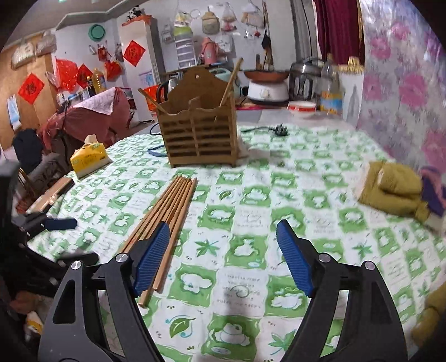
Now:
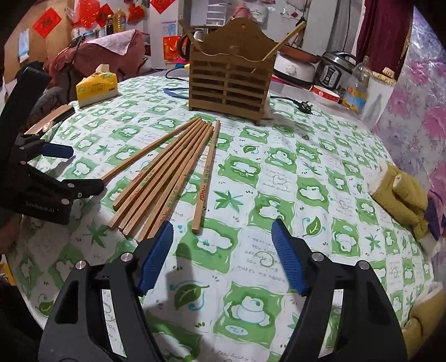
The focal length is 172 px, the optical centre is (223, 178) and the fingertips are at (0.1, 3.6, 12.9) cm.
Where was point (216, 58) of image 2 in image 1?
[180, 116]
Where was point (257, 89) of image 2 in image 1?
[223, 134]
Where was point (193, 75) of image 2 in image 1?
[166, 136]
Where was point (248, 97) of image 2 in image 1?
[218, 144]
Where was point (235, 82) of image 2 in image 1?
[203, 133]
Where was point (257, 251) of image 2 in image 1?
[233, 285]
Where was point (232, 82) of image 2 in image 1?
[200, 134]
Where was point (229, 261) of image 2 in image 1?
[210, 297]
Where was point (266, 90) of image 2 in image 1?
[231, 132]
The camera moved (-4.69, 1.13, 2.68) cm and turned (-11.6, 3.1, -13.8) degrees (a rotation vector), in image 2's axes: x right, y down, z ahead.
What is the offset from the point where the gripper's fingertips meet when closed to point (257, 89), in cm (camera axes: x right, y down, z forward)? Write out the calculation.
In image 1: (223, 134)
Lens distortion: too large to triangulate
Depth by eye ≈ 25.8 cm
Right of the camera ≈ 5.8 cm
Down from the camera ≈ -15.0 cm
Offset = (right, down, depth) - fingertips = (5.8, -15.0, 25.8) - (0.1, 3.6, 12.9) = (5.7, -18.6, 12.9) cm
Would closing now pinch that exact spot? no
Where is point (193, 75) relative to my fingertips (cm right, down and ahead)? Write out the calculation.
In image 1: (166, 136)
Lens distortion: significant, but it mostly cancels in the depth
Without the rotation = (166, 136) rotated by (11.6, -3.1, 13.8) degrees = (168, 80)
Disparity in x = 168 - 193 = -25 px
Pixels from centre = 168 - 223 = -55 px
Depth = (focal length · move right - pixels from centre · move ahead) / disparity = (172 · (-4.69) - (-55) · 2.68) / (-25) = (-806.68 - (-147.4)) / (-25) = -659.28 / (-25) = 26.4 cm
Right of the camera ≈ -5.3 cm
Down from the camera ≈ -18.3 cm
Offset = (right, down, depth) - fingertips = (-5.3, -18.3, 26.4) - (0.1, 3.6, 12.9) = (-5.4, -21.9, 13.5) cm
Would closing now pinch that exact spot? no
